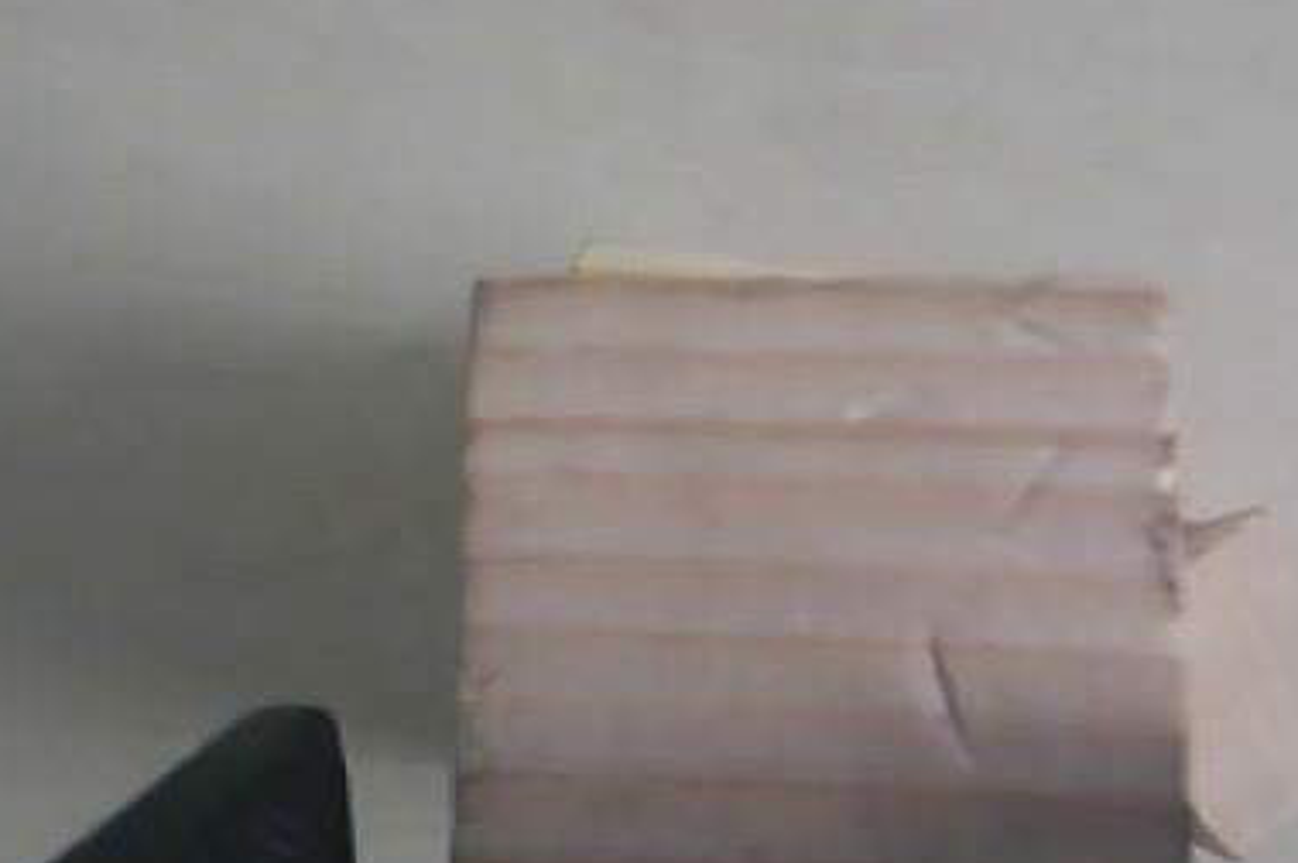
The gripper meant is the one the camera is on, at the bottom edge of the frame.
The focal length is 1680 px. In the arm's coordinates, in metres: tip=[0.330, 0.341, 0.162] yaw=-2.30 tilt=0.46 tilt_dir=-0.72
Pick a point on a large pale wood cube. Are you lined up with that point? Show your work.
Large pale wood cube: pixel (820, 700)
Where the gripper would land: (855, 826)
Offset right in the picture ≈ -0.003 m
Offset up in the picture ≈ 0.009 m
Picture right, in the arm's axes = (cos(yaw), sin(yaw)) = (cos(-2.30), sin(-2.30)) = (-0.666, -0.746)
Picture up, in the arm's axes = (-sin(yaw), cos(yaw)) = (0.746, -0.666)
Move = offset right * picture right + offset up * picture up = -0.003 * (-0.666, -0.746) + 0.009 * (0.746, -0.666) = (0.009, -0.004) m
New position = tip + move = (0.330, 0.341) + (0.009, -0.004) = (0.339, 0.337) m
Distance to move = sqrt(0.009^2 + (-0.004)^2) = 0.010 m
Lined up (within 0.02 m)? 0.010 < 0.02, so yes
